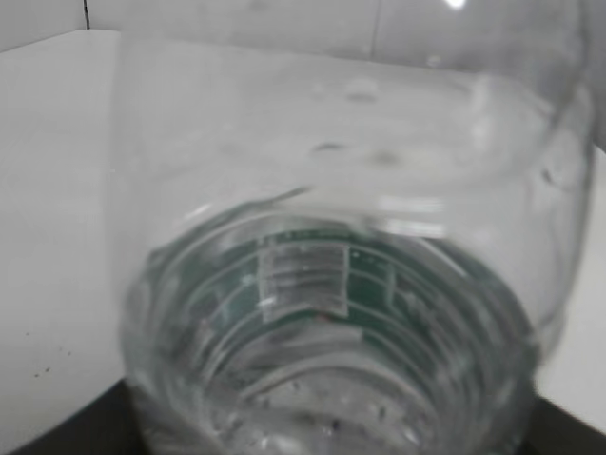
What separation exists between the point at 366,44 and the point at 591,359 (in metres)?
0.497

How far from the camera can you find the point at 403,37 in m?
0.585

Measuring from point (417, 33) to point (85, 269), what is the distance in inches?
20.40

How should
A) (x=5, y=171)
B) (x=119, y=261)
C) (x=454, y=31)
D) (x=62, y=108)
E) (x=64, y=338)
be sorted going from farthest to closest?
(x=454, y=31)
(x=62, y=108)
(x=5, y=171)
(x=119, y=261)
(x=64, y=338)

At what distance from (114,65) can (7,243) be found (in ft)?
1.079

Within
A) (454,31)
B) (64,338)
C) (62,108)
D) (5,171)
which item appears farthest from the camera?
(454,31)

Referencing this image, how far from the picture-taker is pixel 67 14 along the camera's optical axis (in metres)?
0.592

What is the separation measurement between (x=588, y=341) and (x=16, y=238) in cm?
25.0

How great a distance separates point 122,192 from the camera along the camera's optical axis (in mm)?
262

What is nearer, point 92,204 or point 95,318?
point 95,318

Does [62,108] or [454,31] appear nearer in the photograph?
[62,108]

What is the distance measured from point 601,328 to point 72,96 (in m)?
0.399

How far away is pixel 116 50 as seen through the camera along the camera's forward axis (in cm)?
53.4

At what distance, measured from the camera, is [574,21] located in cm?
56.8

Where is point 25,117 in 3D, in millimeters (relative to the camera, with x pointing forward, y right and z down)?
(339, -201, -80)

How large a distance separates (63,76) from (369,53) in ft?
1.173

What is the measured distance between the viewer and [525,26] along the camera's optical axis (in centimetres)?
56.9

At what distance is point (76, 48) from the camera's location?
1.726 feet

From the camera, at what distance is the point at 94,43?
0.556 metres

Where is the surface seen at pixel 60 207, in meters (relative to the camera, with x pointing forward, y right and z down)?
(0.243, -0.125, -0.011)

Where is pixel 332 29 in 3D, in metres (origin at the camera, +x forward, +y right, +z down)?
(0.585, 0.037, -0.249)

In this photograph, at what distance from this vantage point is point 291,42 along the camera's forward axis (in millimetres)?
590

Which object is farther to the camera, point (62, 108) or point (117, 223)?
point (62, 108)
